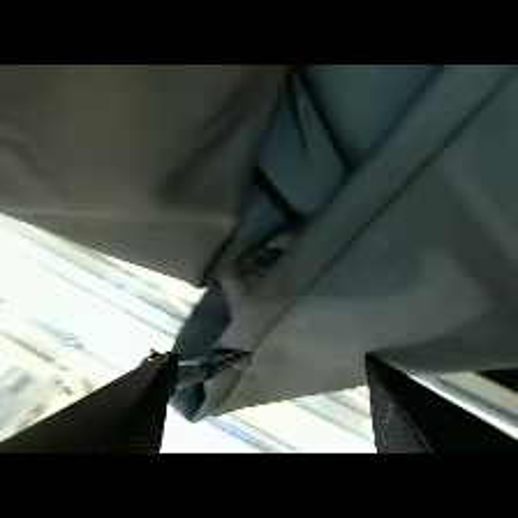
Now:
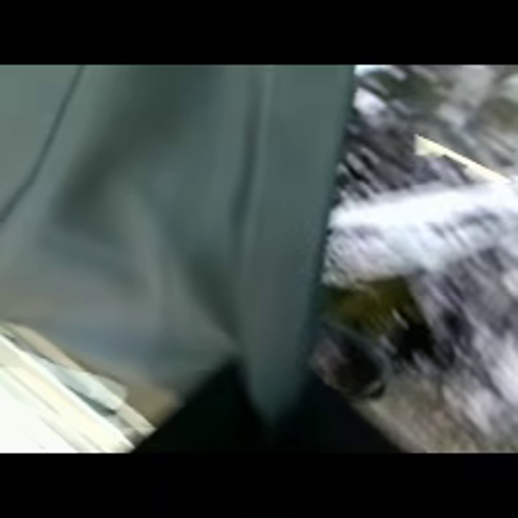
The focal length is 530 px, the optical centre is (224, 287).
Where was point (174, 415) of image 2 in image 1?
on the gripper
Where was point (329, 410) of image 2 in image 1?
on the gripper
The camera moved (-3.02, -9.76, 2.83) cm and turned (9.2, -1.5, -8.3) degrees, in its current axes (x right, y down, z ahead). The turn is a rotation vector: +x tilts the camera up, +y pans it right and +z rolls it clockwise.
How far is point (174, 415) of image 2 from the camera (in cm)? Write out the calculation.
Same point in image 1: it moves with the camera, so can't triangulate
Depth ≈ 11.9 cm
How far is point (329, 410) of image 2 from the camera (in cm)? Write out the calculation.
Same point in image 1: it moves with the camera, so can't triangulate
Depth ≈ 12.2 cm
